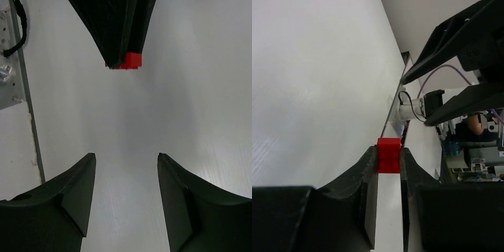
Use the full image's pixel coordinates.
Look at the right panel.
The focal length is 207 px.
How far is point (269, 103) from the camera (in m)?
0.27
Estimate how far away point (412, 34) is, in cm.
81.3
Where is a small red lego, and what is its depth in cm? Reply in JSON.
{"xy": [388, 155], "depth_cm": 13.9}
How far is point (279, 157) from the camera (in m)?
0.27
